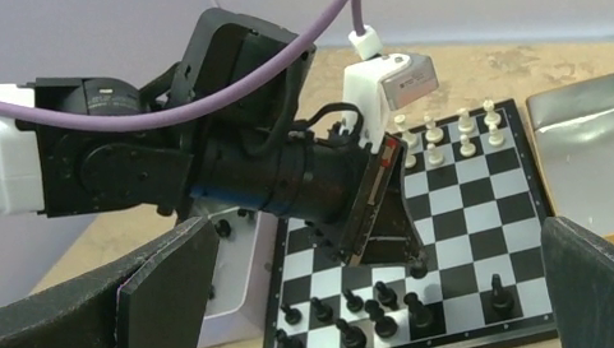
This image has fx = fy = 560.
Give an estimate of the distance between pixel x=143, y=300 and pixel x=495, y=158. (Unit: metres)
approx. 0.486 metres
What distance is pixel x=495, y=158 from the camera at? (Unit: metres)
approx. 0.541 metres
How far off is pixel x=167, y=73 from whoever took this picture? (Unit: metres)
approx. 0.366 metres
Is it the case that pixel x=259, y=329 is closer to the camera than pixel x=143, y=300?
no
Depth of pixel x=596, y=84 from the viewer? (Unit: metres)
approx. 0.518 metres
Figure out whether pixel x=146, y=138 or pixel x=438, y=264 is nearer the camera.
pixel x=146, y=138
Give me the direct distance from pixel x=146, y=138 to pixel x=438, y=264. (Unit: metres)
approx. 0.286 metres
